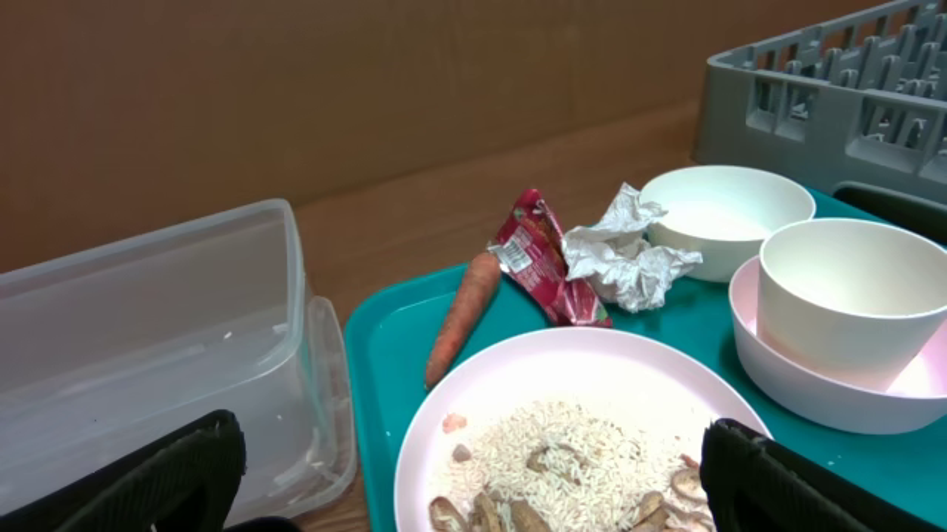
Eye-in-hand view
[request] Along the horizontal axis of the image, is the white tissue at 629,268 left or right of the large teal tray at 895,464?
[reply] left
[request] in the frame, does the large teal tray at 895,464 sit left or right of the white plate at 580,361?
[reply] right
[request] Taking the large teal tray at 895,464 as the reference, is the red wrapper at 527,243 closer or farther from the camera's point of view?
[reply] farther
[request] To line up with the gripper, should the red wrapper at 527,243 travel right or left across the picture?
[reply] left
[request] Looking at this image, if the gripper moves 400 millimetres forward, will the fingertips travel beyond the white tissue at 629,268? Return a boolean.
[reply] true
